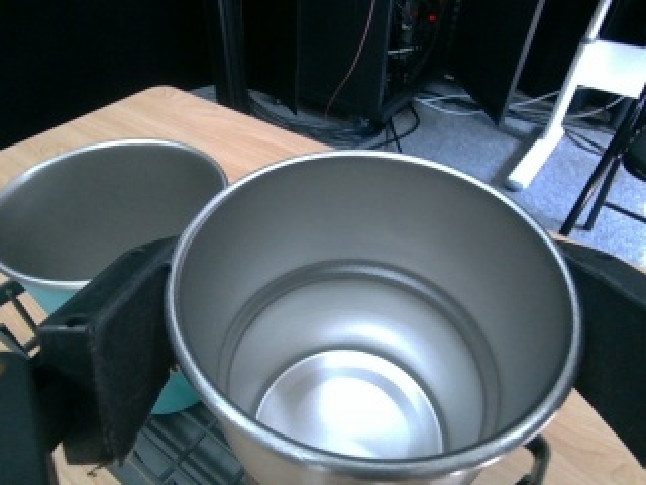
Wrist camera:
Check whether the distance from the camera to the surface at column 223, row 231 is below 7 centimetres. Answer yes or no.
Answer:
no
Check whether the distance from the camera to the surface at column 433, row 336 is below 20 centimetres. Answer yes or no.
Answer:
yes
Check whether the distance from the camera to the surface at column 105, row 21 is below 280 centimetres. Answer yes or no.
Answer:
yes
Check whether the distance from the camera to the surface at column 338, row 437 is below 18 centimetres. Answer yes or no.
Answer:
yes
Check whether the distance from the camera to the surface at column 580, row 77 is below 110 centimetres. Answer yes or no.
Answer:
no
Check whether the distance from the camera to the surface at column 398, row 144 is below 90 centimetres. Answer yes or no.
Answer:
no
